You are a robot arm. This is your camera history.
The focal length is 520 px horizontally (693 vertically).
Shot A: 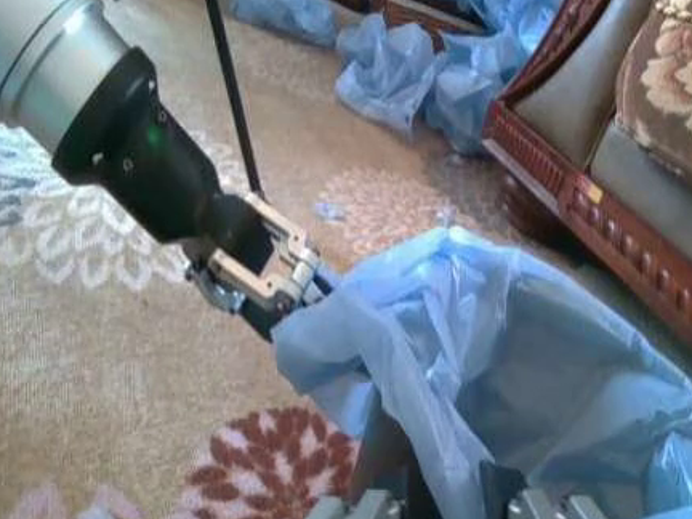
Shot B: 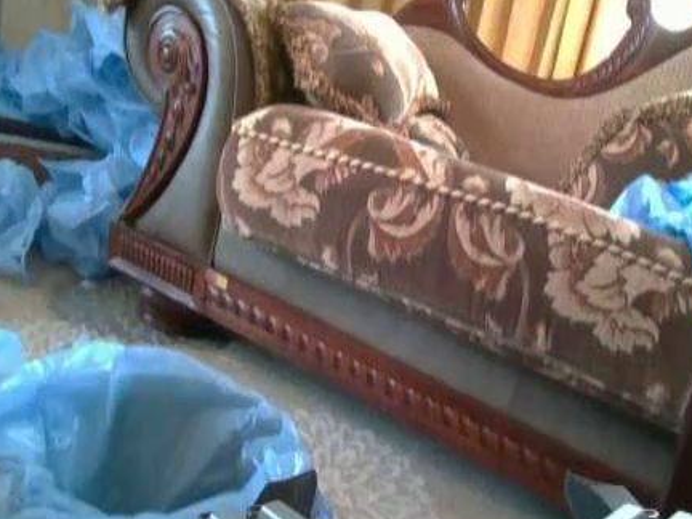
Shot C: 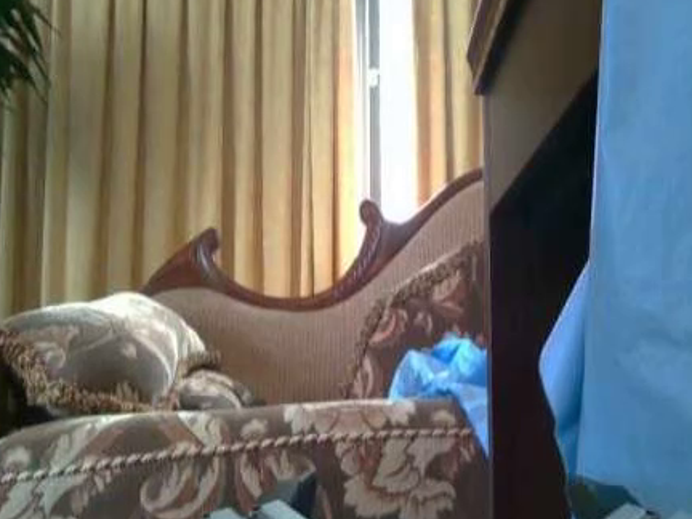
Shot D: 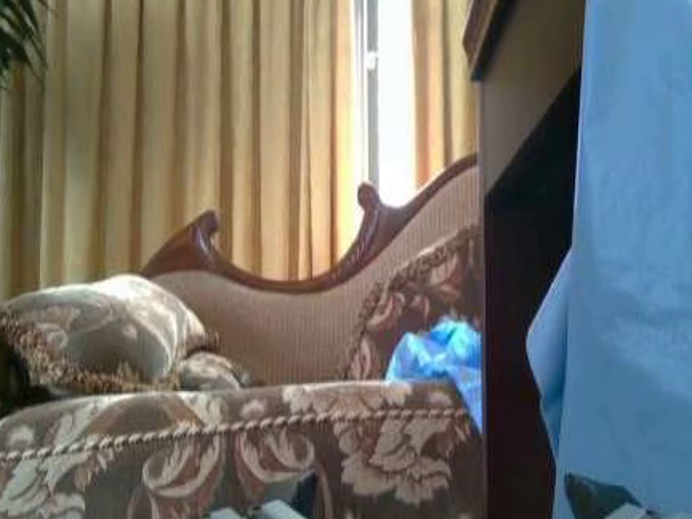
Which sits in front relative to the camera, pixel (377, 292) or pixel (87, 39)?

pixel (377, 292)

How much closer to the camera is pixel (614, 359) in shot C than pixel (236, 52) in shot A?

1169 mm

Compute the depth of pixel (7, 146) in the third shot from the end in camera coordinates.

1525 mm

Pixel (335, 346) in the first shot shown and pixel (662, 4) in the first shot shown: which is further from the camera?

pixel (662, 4) in the first shot shown

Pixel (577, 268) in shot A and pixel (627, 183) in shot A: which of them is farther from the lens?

pixel (577, 268) in shot A

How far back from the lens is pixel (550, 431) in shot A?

326 mm

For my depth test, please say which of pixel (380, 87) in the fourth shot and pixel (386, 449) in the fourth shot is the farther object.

pixel (380, 87) in the fourth shot

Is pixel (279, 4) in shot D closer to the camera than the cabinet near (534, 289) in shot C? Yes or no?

no

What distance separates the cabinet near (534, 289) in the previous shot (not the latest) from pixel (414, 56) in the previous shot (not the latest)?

2184 mm

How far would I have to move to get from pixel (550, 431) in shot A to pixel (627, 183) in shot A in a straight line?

665 mm

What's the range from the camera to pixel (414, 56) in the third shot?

2594 mm

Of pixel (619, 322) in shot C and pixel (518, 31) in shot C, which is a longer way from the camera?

pixel (518, 31) in shot C

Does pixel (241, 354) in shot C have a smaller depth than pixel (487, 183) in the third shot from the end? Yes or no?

no

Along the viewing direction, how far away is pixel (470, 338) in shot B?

879 mm

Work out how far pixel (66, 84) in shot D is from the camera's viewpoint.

2650 mm

